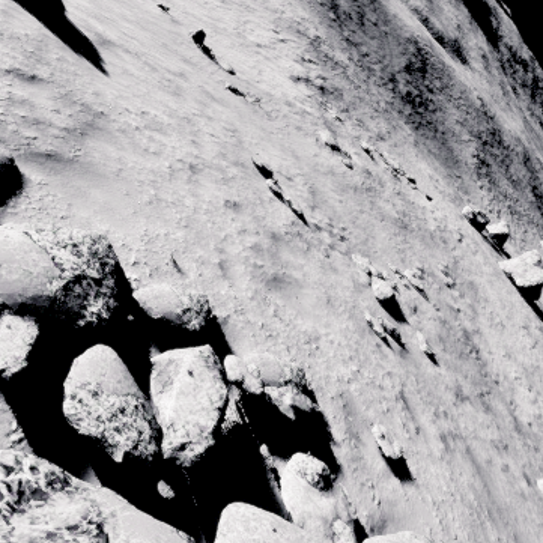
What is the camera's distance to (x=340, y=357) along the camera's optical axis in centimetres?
805

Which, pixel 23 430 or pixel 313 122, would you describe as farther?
pixel 313 122

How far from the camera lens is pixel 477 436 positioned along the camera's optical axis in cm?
1077

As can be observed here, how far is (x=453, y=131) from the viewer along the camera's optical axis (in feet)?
240

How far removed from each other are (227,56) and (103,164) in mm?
16236

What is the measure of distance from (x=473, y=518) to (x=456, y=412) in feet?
12.3

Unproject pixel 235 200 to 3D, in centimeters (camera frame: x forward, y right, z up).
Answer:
(990, -74, 148)

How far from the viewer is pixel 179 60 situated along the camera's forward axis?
15.0 m

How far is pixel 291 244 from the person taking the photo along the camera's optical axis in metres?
10.5

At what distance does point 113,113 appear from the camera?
28.1ft

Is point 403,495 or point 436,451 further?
point 436,451

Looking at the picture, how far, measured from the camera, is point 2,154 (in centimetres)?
536

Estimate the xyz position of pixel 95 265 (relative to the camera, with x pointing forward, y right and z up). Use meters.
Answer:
(4.87, -1.78, 0.07)

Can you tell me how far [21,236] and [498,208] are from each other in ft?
252

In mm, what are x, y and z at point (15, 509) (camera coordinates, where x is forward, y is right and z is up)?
(2787, -1448, -1338)

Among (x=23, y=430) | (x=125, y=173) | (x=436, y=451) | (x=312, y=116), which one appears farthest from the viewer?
(x=312, y=116)

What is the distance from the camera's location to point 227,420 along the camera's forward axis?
526 centimetres

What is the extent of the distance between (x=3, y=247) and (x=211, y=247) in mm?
3775

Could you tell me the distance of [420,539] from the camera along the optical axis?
5382 millimetres

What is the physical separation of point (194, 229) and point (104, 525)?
521 cm

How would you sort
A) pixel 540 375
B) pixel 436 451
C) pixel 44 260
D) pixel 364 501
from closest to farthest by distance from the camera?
1. pixel 44 260
2. pixel 364 501
3. pixel 436 451
4. pixel 540 375

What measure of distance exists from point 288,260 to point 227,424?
485 centimetres

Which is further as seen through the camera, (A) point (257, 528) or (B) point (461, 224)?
(B) point (461, 224)
